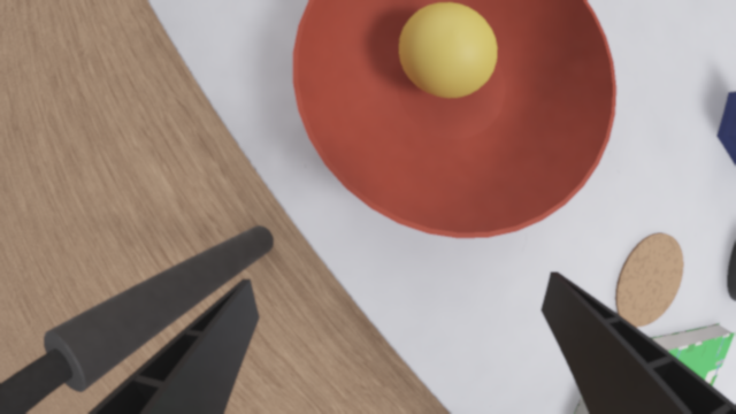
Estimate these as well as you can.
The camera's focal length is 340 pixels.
Prompt: Does pixel (432, 263) lie left or right of the jaws?
A) right
B) left
Response: A)

Prompt: Does the coaster @ (650, 278) lie left or right of the jaws?
A) right
B) left
Response: A)

Prompt: Does the ball @ (447, 50) lie left or right of the jaws?
A) left
B) right
Response: B)

Prompt: Does the bowl @ (466, 142) lie left or right of the jaws?
A) right
B) left
Response: A)

Prompt: Does pixel (444, 143) lie left or right of the jaws?
A) left
B) right
Response: B)

Prompt: Does pixel (589, 40) lie left or right of the jaws?
A) right
B) left
Response: A)

Prompt: What vertical correction in the tool frame aligns the tool tip with pixel (444, 143)?
A) down: 23mm
B) up: 23mm
Response: B)

